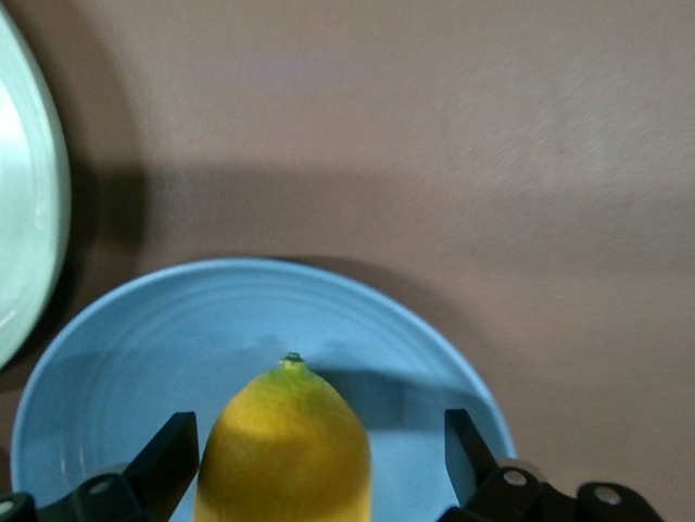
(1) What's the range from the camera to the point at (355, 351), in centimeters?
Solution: 16.3 cm
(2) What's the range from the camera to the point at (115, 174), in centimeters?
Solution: 16.3 cm
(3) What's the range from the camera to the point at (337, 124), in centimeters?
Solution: 15.4 cm
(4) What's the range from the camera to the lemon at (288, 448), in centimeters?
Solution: 12.4 cm
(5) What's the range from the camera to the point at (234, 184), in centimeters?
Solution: 16.1 cm
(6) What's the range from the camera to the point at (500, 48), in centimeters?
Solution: 14.5 cm
